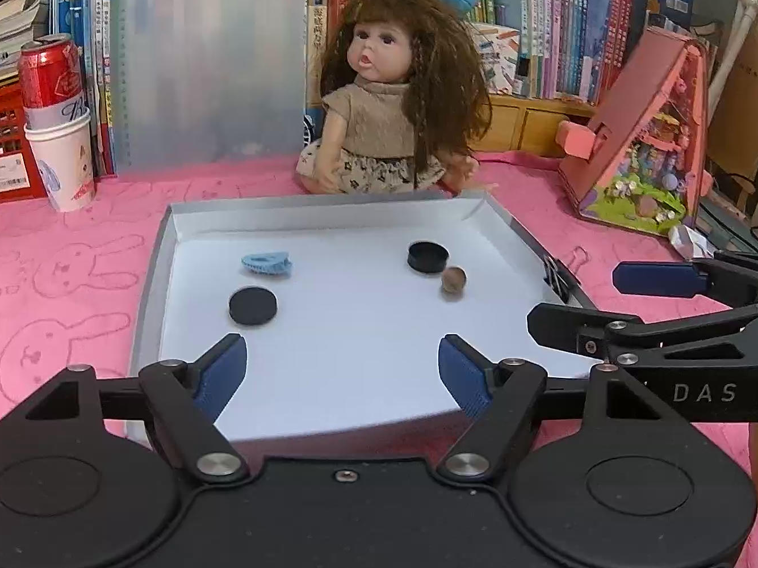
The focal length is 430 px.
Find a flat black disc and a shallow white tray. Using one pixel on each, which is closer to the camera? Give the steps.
Flat black disc: pixel (252, 306), depth ≈ 28.3 cm
Shallow white tray: pixel (166, 245), depth ≈ 31.5 cm
Depths: 28.3 < 31.5
Answer: flat black disc
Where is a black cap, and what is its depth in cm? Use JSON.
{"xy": [427, 256], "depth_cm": 34.3}
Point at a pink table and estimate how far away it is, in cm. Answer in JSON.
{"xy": [36, 279], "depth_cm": 29.0}
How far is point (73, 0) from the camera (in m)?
0.333
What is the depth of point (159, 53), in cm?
41.2
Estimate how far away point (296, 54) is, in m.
0.451
